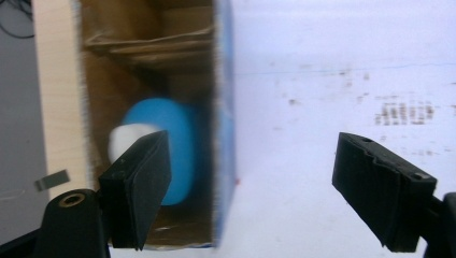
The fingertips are 21.4 centimeters off the work surface.
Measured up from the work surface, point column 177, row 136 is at 16.3 centimeters.
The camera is 32.7 centimeters above the work surface.
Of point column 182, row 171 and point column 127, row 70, point column 127, row 70 is lower.
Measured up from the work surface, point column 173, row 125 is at 16.3 centimeters.
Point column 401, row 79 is 0.0 centimeters above the work surface.
